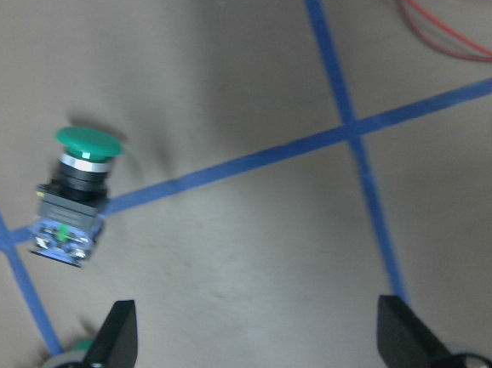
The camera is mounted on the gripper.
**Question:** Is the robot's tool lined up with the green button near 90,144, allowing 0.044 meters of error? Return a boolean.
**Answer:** False

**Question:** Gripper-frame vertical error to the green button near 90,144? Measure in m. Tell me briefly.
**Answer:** Shift 0.062 meters up.

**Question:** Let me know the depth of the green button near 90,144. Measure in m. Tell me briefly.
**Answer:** Roughly 0.223 meters.

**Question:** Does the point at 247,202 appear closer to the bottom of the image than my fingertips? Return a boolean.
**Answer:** False.

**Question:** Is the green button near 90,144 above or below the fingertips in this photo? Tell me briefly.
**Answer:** The green button near 90,144 appears above the fingertips in the photo.

